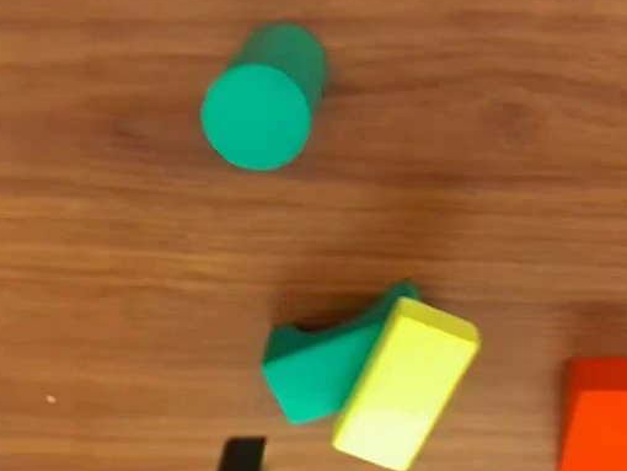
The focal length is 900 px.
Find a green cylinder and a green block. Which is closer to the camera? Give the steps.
Green cylinder: at (263, 94), depth ≈ 25.5 cm
Green block: at (312, 362), depth ≈ 32.9 cm
Compare the depths: 25.5 < 32.9
Answer: green cylinder
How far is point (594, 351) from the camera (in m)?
0.35
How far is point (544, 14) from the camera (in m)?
0.29
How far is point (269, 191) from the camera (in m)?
0.33
